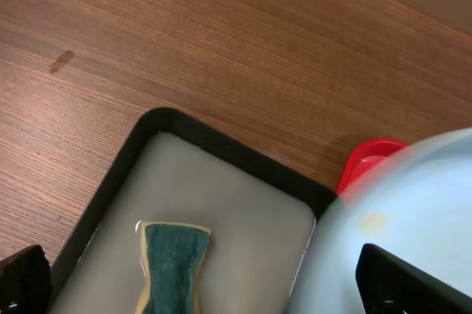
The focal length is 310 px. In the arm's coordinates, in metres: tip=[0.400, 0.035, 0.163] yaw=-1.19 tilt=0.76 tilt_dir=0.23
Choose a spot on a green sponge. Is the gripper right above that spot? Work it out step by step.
Green sponge: pixel (170, 270)
Going straight down, the gripper lands at: (173, 251)
Offset right in the image ≈ -0.002 m
Offset up in the image ≈ -0.013 m
Image right, in the arm's axes = (cos(yaw), sin(yaw)) = (cos(-1.19), sin(-1.19)) = (0.372, -0.928)
Image up, in the arm's axes = (-sin(yaw), cos(yaw)) = (0.928, 0.372)
Move = offset right × image right + offset up × image up = -0.002 × (0.372, -0.928) + (-0.013) × (0.928, 0.372) = (-0.013, -0.003) m
Goal = tip + move = (0.400, 0.035) + (-0.013, -0.003) = (0.387, 0.032) m
Length of the move = √((-0.013)² + (-0.003)²) = 0.013 m
Lined up (within 0.02 m)? 0.013 < 0.02, so yes
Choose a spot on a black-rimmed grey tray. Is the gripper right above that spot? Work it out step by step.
Black-rimmed grey tray: pixel (232, 185)
Going straight down, the gripper lands at: (173, 251)
Offset right in the image ≈ 0.052 m
Offset up in the image ≈ 0.058 m
Image right, in the arm's axes = (cos(yaw), sin(yaw)) = (cos(-1.19), sin(-1.19)) = (0.372, -0.928)
Image up, in the arm's axes = (-sin(yaw), cos(yaw)) = (0.928, 0.372)
Move = offset right × image right + offset up × image up = 0.052 × (0.372, -0.928) + 0.058 × (0.928, 0.372) = (0.073, -0.027) m
Goal = tip + move = (0.400, 0.035) + (0.073, -0.027) = (0.473, 0.008) m
Length of the move = √(0.073² + (-0.027)²) = 0.078 m
Lined up (within 0.02 m)? 0.078 ≥ 0.02, so no
